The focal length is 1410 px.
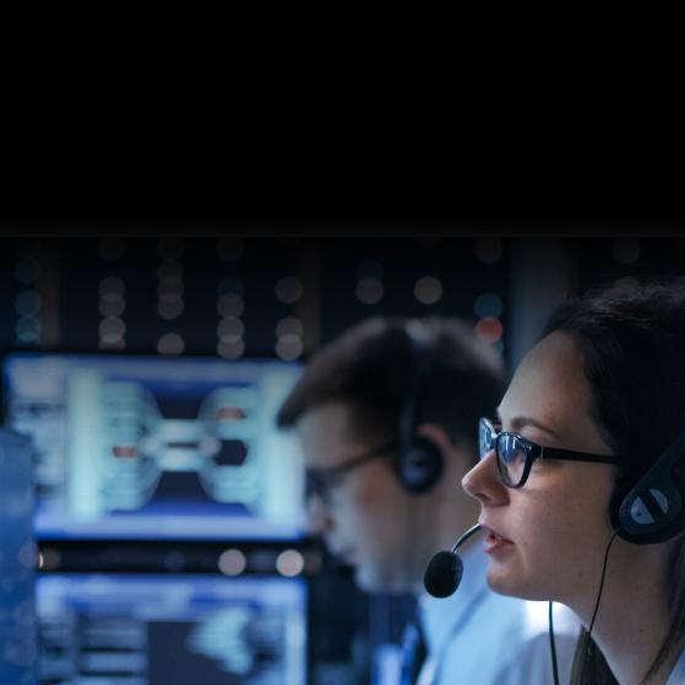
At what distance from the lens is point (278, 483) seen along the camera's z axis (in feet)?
7.59

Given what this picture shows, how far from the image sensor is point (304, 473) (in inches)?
90.9

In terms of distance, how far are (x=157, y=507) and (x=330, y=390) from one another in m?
0.42

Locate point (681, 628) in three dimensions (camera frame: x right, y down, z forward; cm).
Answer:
(28, 23, 115)

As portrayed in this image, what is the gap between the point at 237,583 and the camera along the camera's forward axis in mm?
2244

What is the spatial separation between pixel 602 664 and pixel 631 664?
0.07 m

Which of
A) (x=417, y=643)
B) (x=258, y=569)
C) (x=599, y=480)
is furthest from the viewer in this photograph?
(x=258, y=569)

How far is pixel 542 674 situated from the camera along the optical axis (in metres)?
1.65

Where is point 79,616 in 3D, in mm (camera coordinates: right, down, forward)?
(-413, 431, 2223)

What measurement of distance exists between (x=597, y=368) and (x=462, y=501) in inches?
33.2

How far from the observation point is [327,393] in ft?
6.75

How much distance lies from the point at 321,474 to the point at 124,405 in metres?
0.39

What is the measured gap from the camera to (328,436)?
6.76ft

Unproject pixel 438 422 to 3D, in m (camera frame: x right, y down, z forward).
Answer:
(0.14, 0.11, 1.98)

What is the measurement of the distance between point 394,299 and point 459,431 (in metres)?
0.75

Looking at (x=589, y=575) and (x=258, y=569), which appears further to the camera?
(x=258, y=569)

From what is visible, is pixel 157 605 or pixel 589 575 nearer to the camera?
pixel 589 575

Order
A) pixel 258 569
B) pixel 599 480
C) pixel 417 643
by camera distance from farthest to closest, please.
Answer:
pixel 258 569 > pixel 417 643 > pixel 599 480

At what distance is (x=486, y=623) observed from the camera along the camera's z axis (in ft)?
5.88

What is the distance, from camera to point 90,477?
7.46 ft

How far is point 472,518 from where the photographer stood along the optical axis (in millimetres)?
1989

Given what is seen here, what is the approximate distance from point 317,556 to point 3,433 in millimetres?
993
